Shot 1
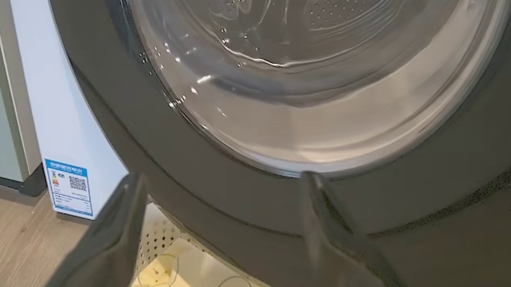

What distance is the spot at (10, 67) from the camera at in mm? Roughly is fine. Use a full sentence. From the lens, the spot at (10, 67) is about 470 millimeters away.
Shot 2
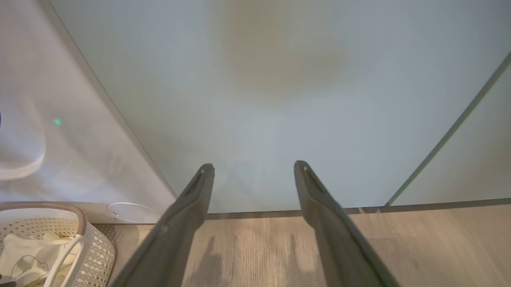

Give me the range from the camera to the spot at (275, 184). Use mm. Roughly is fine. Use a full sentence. The range from the camera to the spot at (275, 184) is 337 millimeters.
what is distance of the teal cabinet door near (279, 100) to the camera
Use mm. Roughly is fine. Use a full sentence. The range from the camera to the teal cabinet door near (279, 100) is 211 millimeters.
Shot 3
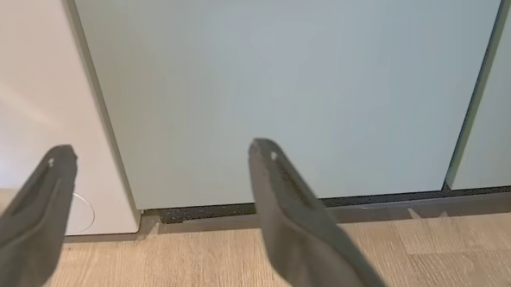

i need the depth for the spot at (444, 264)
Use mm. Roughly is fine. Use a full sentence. Measured from the camera, the spot at (444, 264) is 640 millimeters away.
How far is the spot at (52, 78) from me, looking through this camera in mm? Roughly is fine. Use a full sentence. The camera sees the spot at (52, 78) at a depth of 434 millimeters.
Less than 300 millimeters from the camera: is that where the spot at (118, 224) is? no
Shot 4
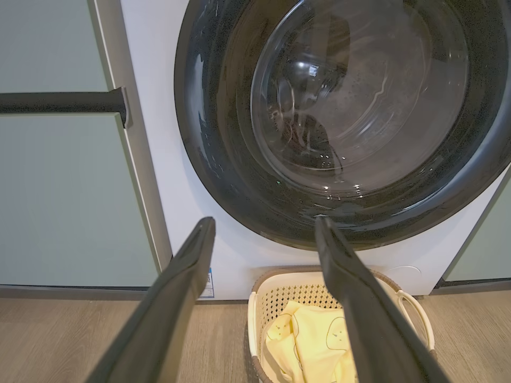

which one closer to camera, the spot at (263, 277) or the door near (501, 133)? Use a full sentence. In the comparison between the spot at (263, 277) and the door near (501, 133), the closer to the camera is the door near (501, 133).
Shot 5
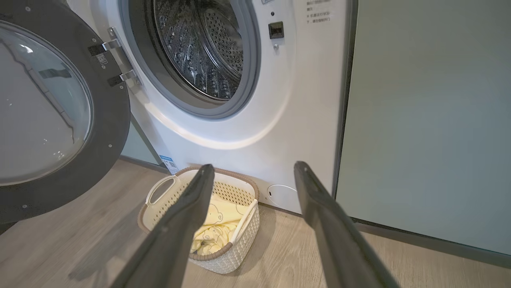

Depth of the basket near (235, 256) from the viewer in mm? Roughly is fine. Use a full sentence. The basket near (235, 256) lies at roughly 422 millimeters from the camera.
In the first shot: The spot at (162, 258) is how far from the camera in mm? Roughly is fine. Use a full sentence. The range from the camera to the spot at (162, 258) is 533 millimeters.
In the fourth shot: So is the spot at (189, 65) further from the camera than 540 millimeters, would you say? no
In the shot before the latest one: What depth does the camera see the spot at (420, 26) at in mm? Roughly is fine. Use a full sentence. The range from the camera to the spot at (420, 26) is 302 millimeters.
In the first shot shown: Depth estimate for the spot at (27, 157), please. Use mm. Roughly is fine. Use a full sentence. The image puts the spot at (27, 157) at a depth of 572 millimeters.
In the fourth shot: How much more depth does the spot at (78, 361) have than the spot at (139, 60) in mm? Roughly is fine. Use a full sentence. Relative to the camera, the spot at (78, 361) is deeper than the spot at (139, 60) by 219 millimeters.
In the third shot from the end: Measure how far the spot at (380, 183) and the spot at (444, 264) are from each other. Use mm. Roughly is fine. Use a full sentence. A straight line from the spot at (380, 183) to the spot at (444, 264) would be 144 millimeters long.
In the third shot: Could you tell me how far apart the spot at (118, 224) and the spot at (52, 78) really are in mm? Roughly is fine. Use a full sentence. The Euclidean distance from the spot at (118, 224) to the spot at (52, 78) measures 267 millimeters.
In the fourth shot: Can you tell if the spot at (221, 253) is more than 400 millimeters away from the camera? yes
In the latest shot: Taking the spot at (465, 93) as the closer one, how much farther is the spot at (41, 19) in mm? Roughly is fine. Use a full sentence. Depth-wise, the spot at (41, 19) exceeds the spot at (465, 93) by 111 millimeters.
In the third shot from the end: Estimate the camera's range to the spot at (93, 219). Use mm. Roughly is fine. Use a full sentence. The camera sees the spot at (93, 219) at a depth of 606 millimeters.
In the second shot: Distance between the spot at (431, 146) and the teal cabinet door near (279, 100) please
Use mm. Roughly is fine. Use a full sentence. The Euclidean distance from the spot at (431, 146) to the teal cabinet door near (279, 100) measures 259 millimeters.
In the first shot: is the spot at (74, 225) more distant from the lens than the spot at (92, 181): yes
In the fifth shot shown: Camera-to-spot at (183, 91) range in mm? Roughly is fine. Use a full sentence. Relative to the camera, the spot at (183, 91) sits at a depth of 504 millimeters.
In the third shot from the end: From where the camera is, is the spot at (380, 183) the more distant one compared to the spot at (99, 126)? yes
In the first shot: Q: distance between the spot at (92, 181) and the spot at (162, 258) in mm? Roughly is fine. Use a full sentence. Taking depth into account, the spot at (92, 181) and the spot at (162, 258) are 158 millimeters apart.
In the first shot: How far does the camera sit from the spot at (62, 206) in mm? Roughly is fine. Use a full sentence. By my estimate, the spot at (62, 206) is 627 millimeters from the camera.
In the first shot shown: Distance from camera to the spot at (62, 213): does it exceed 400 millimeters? yes
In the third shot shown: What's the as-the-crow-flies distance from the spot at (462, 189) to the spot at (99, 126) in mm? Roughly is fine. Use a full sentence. The Euclidean distance from the spot at (462, 189) to the spot at (99, 126) measures 478 millimeters.
